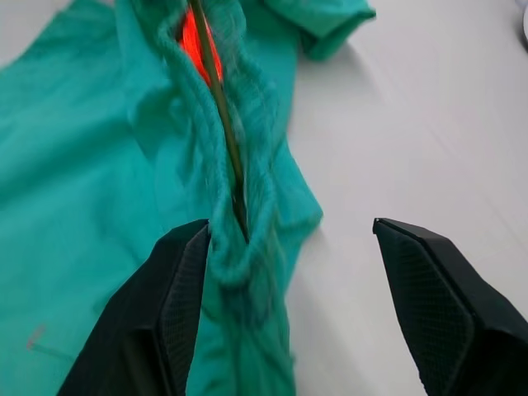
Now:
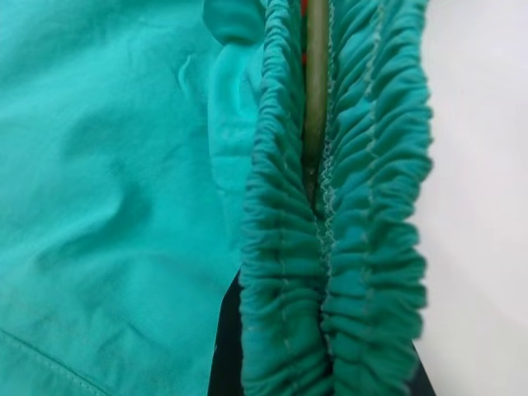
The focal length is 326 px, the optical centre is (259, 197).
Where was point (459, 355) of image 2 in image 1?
out of view
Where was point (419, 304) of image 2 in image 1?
on the gripper
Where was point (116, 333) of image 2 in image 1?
out of view
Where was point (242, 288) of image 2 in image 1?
on the gripper
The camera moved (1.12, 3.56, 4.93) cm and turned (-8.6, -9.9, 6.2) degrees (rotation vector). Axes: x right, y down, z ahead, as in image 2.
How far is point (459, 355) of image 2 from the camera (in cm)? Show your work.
In image 1: out of view, so can't triangulate
Estimated depth ≈ 13.8 cm
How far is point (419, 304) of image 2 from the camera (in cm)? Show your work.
In image 1: it moves with the camera, so can't triangulate
Estimated depth ≈ 6.2 cm
